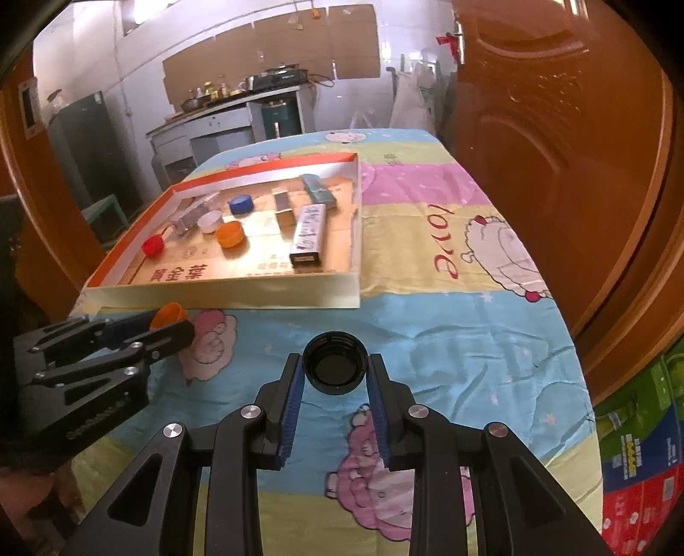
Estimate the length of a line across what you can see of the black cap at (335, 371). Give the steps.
Actual size ≈ 3.0 cm
Endpoints: (335, 331), (335, 394)
Apparent size = 394 - 331 = 63 px
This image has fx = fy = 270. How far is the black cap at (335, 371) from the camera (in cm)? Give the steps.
Distance = focal length × actual size / apparent size = 270 × 3.0 / 63 = 12.9 cm
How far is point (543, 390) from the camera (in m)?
0.12
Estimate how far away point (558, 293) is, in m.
0.41
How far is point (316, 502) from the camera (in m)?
0.10
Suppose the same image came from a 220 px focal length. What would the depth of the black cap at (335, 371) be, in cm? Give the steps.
Distance = focal length × actual size / apparent size = 220 × 3.0 / 63 = 10.5 cm
